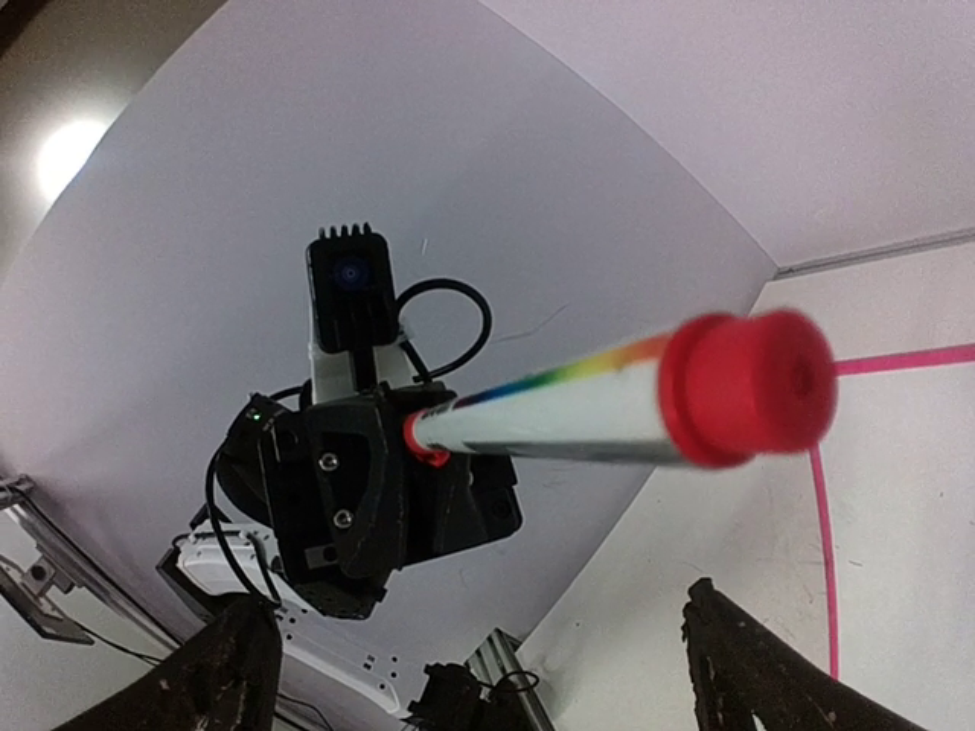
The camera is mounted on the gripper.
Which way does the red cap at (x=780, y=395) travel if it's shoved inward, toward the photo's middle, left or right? Left.
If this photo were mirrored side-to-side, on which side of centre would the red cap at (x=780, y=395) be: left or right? Left.
